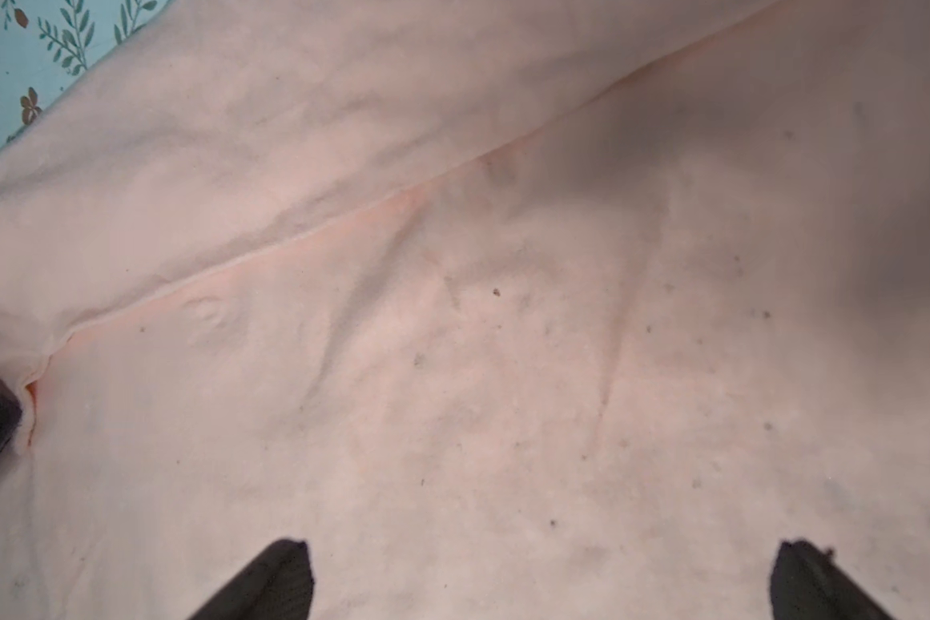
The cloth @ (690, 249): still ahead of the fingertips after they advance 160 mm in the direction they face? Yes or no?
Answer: No
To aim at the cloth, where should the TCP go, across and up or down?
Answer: Move 42 mm right and 25 mm up to align with the cloth.
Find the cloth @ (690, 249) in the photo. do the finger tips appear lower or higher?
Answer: The finger tips are lower in the photo.
